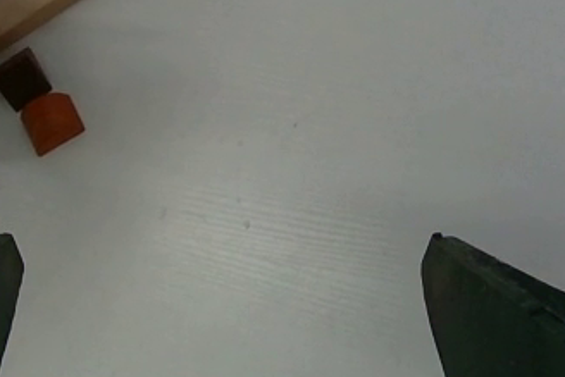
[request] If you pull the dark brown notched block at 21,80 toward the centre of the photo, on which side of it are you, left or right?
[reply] right
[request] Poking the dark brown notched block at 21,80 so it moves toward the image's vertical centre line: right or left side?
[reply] left
